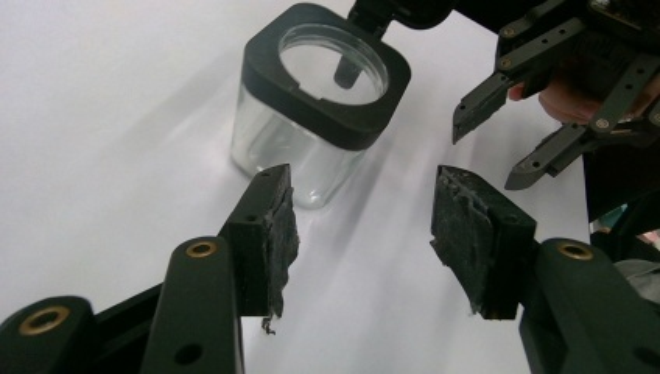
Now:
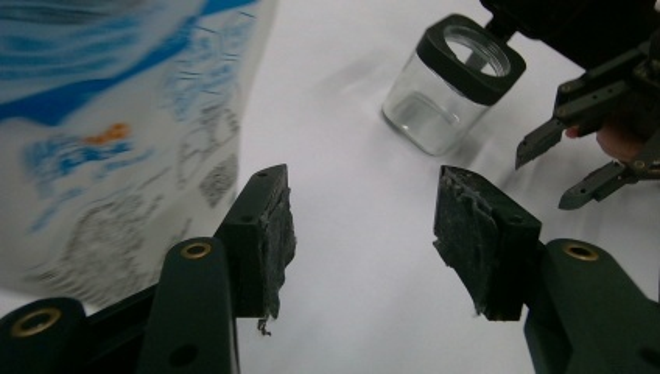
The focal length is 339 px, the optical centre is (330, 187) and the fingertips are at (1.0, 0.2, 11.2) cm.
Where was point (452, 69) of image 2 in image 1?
[296, 106]
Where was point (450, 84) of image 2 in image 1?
[303, 127]
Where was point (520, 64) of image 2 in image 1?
[402, 71]
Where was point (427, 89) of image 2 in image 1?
[282, 125]
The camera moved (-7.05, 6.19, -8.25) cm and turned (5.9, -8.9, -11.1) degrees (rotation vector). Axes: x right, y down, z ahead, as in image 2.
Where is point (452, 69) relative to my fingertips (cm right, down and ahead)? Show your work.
Same point in image 1: (296, 106)
Lens distortion: small
Without the rotation = (296, 106) rotated by (-5.9, 8.9, 11.1) degrees = (361, 142)
Shift in x = 361 − 452 = -91 px
Pixels from centre = 361 − 330 = 31 px
Depth = (focal length × move right − pixels from centre × move ahead) / shift = (339 × (-7.05) − 31 × (-8.25)) / (-91) = (-2389.95 − (-255.75)) / (-91) = -2134.2 / (-91) = 23.5 cm
Right of the camera = (x − centre x) × depth / focal length = (452 − 330) × 23.5 / 339 = 8.5 cm
Down from the camera = (y − centre y) × depth / focal length = (69 − 187) × 23.5 / 339 = -8.2 cm
From the fingertips = (right, down, depth) − fingertips = (8.5, -8.2, 23.5) − (1.0, 0.2, 11.2) = (7.5, -8.4, 12.3) cm
Between the fingers? no
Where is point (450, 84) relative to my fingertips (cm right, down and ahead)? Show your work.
Same point in image 1: (303, 127)
Lens distortion: small
Without the rotation = (303, 127) rotated by (-5.9, 8.9, 11.1) degrees = (364, 163)
Shift in x = 364 − 450 = -86 px
Pixels from centre = 364 − 330 = 34 px
Depth = (focal length × move right − pixels from centre × move ahead) / shift = (339 × (-7.05) − 34 × (-8.25)) / (-86) = (-2389.95 − (-280.5)) / (-86) = -2109.45 / (-86) = 24.5 cm
Right of the camera = (x − centre x) × depth / focal length = (450 − 330) × 24.5 / 339 = 8.7 cm
Down from the camera = (y − centre y) × depth / focal length = (84 − 187) × 24.5 / 339 = -7.4 cm
From the fingertips = (right, down, depth) − fingertips = (8.7, -7.4, 24.5) − (1.0, 0.2, 11.2) = (7.7, -7.6, 13.3) cm
Between the fingers? no
